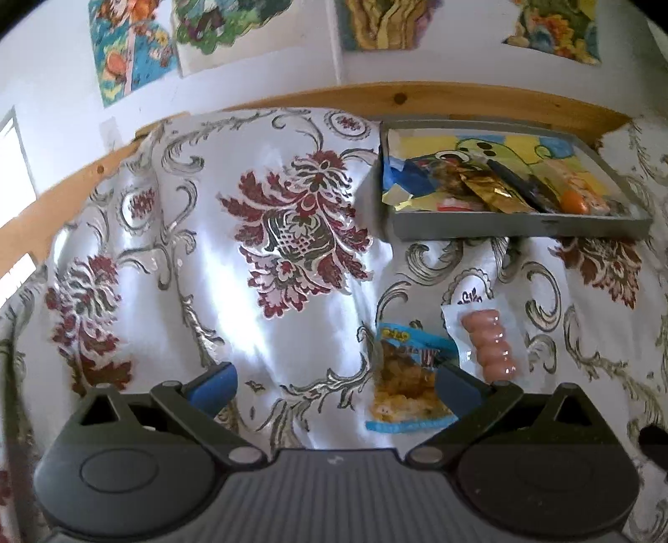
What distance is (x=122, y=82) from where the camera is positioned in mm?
441

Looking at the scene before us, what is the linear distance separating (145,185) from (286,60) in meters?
0.344

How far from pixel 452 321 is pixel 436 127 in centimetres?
34.5

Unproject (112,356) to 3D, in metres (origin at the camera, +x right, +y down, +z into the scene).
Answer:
(-0.178, 0.053, 0.195)

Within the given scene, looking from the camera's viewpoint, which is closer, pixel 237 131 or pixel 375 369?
pixel 375 369

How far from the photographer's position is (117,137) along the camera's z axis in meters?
0.526

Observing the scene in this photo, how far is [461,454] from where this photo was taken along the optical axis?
0.058m

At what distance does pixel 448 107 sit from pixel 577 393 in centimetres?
47.4

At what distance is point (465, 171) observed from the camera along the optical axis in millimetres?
319

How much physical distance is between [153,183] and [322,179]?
18.8 cm

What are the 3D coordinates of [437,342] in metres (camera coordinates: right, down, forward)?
(0.080, 0.042, 0.236)

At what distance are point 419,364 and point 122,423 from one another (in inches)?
8.05

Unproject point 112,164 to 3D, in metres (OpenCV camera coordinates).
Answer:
(-0.360, -0.201, 0.368)

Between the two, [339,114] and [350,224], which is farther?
[339,114]

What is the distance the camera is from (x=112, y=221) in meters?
0.253

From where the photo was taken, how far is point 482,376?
21.6 centimetres

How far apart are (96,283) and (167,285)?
73 mm

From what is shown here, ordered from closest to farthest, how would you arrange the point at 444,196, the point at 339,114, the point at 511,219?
the point at 511,219 < the point at 444,196 < the point at 339,114

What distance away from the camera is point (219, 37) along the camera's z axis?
0.398 meters

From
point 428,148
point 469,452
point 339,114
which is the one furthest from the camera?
point 428,148

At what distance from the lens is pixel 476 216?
0.268 meters

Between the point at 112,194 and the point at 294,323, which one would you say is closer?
the point at 294,323

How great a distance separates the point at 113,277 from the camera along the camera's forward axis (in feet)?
0.749
